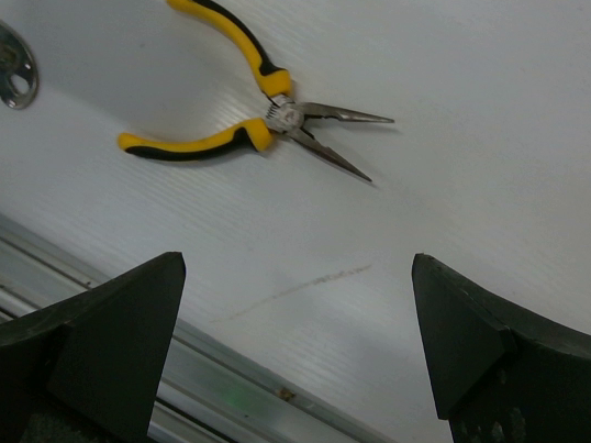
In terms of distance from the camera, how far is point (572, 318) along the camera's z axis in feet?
0.82

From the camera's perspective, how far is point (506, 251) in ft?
0.82

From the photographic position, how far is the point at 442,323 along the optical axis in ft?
0.37

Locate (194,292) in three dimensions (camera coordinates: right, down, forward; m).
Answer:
(-0.062, 0.044, 0.270)

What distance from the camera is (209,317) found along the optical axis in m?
0.27

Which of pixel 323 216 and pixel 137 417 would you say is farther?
pixel 323 216

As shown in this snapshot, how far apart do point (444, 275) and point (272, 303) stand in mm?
162

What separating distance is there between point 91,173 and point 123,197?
0.03m

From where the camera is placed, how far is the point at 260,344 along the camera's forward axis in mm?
268

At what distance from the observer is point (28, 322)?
8.9cm

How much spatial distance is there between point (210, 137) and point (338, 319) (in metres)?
0.13

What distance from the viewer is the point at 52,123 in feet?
0.89

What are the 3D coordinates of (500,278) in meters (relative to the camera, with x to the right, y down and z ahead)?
(0.122, 0.034, 0.252)

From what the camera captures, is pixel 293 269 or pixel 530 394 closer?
pixel 530 394

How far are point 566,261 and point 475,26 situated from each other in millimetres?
149

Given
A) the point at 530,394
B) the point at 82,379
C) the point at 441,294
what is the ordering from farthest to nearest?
the point at 441,294 → the point at 82,379 → the point at 530,394

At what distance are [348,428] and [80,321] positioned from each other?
22.9 centimetres

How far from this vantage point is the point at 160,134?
26.5 cm

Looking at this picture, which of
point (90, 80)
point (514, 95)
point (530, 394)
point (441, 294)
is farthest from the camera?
point (90, 80)

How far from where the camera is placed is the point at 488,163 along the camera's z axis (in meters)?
0.25

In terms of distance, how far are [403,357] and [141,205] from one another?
186 mm

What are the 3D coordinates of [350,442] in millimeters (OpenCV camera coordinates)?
(36, 143, 280)
